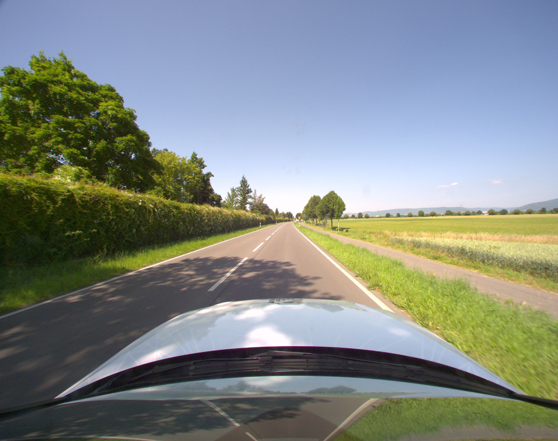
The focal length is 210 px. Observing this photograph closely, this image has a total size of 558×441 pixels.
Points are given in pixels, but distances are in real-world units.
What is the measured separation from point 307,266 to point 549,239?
2155 centimetres

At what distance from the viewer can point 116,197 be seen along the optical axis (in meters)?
9.49

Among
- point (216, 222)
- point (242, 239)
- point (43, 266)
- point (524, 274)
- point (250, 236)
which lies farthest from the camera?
point (216, 222)

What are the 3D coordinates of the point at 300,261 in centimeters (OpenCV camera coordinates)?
(65, 156, 776)

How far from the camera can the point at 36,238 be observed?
6.50 m

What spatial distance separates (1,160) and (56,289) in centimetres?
1634

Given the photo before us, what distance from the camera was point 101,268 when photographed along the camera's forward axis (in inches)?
258

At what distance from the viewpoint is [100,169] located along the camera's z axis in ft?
43.5

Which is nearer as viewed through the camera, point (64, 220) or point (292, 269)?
point (292, 269)

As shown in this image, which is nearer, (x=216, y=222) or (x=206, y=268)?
(x=206, y=268)

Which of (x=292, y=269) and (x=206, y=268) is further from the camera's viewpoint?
(x=206, y=268)

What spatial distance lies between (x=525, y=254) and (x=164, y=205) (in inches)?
690

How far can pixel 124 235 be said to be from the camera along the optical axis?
9.79m

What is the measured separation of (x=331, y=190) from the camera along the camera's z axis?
46574 mm

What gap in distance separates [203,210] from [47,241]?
39.7 ft

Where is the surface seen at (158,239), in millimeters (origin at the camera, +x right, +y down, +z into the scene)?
(-7527, 1195, 12614)

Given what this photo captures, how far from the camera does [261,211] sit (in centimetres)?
7184

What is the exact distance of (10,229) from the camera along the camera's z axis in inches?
229

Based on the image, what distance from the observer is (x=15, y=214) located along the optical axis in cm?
601

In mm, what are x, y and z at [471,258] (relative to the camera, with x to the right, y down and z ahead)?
(8709, 1803, 9646)

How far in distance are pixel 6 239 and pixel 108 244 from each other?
3198mm

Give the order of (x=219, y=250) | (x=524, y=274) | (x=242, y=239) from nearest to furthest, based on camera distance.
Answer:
(x=524, y=274) → (x=219, y=250) → (x=242, y=239)

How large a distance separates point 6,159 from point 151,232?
1207 cm
